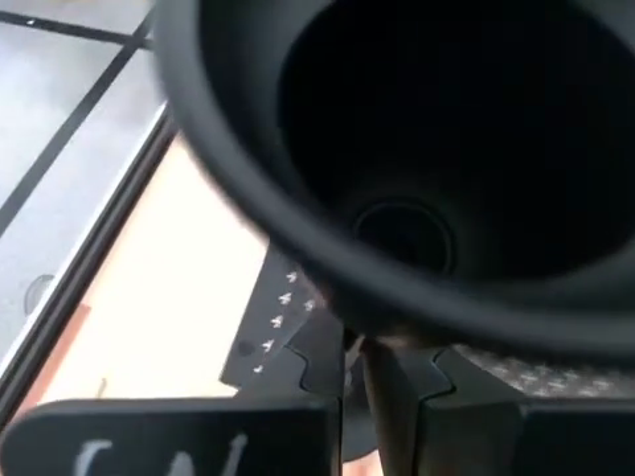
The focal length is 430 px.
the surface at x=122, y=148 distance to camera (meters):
1.642
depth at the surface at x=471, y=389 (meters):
0.061
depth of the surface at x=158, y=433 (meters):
0.034
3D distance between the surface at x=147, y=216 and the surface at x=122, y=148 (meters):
1.337
